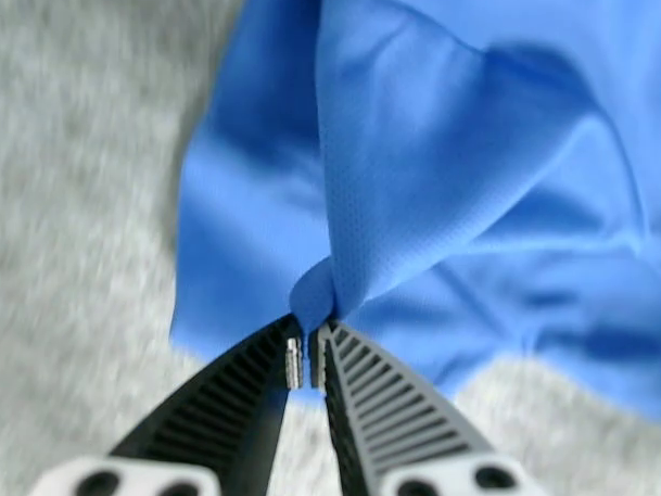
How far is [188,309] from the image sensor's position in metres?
0.177

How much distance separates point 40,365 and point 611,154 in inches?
8.42

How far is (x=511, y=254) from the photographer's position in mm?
162

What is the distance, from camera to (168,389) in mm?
196

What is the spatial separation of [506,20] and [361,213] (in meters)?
0.069

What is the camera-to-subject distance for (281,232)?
161 millimetres

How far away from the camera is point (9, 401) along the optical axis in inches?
7.90

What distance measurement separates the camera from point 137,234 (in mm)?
164

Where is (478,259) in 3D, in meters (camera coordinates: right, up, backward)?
(0.048, -0.004, -0.163)

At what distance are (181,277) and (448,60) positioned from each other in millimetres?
110

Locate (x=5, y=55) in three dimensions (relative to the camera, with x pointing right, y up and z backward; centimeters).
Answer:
(-9.1, 5.4, -13.7)

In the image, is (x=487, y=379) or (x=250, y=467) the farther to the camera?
(x=487, y=379)

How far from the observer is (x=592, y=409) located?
19.2 cm

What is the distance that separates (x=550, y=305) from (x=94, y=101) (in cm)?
15.8

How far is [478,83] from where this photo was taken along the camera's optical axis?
0.476 feet

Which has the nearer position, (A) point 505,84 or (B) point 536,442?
(A) point 505,84

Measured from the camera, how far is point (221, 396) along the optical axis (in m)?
0.096

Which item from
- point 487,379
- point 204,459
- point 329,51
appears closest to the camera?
point 204,459

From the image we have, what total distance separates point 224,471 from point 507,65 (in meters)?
0.130

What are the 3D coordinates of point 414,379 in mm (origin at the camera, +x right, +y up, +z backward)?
(17, -26, -99)

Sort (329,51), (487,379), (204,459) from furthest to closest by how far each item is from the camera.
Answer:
(487,379) → (329,51) → (204,459)

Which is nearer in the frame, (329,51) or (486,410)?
(329,51)

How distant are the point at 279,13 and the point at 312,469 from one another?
0.181 meters
